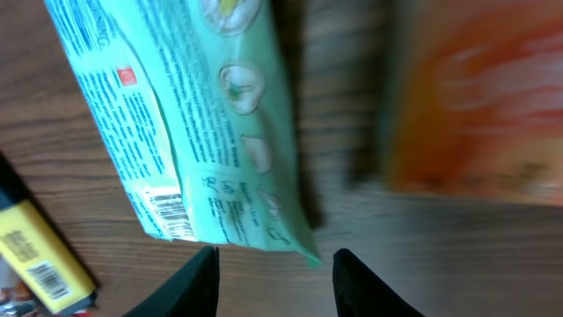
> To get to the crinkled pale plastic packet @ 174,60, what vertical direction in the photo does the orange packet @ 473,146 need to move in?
Up
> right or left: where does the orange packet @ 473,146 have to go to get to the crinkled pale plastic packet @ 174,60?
Left
